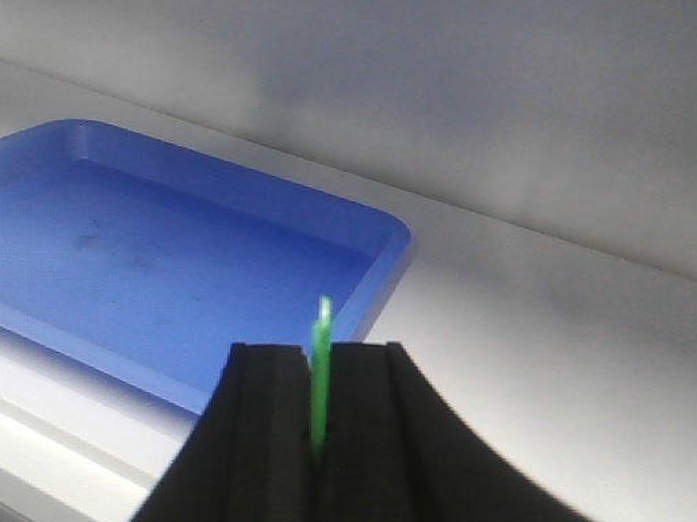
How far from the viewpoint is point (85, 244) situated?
1.507 feet

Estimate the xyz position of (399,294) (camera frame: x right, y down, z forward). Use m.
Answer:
(0.037, 0.024, 0.484)

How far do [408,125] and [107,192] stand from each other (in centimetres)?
28.3

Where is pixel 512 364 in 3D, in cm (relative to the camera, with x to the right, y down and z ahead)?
(10.3, 6.5, 43.7)

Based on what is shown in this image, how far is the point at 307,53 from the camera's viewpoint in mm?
643

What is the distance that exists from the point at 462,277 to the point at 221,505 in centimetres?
45.5

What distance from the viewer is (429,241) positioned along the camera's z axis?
1.861 ft

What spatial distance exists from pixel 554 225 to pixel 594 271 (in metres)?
0.070

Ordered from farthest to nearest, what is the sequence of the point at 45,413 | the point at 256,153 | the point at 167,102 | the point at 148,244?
the point at 167,102 > the point at 256,153 > the point at 148,244 > the point at 45,413

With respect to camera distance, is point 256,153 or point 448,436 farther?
point 256,153

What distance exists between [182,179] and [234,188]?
4.9 cm

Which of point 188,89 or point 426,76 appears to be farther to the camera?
point 188,89

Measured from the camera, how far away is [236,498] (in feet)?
0.270

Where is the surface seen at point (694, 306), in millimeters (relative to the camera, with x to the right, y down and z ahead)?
(272, 35, 548)

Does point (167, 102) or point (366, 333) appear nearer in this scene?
point (366, 333)

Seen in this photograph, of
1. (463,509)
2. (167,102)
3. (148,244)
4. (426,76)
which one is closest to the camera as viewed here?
(463,509)

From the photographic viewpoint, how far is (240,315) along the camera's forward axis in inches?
16.54

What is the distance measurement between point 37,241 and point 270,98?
0.305 metres

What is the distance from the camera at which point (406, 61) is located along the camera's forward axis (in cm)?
61.3

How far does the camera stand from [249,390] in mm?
105

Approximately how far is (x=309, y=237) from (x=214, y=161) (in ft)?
0.349

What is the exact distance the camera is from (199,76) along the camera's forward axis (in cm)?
69.6

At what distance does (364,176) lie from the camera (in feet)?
2.209
